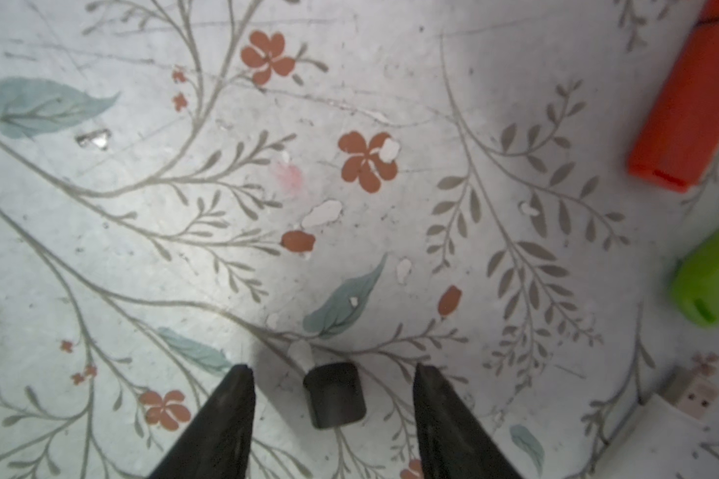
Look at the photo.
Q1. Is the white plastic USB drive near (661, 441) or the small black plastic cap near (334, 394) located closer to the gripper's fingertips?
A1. The small black plastic cap

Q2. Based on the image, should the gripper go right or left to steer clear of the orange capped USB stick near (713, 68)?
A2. Left

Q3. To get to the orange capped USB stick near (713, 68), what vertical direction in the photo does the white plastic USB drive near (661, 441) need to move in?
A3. Up

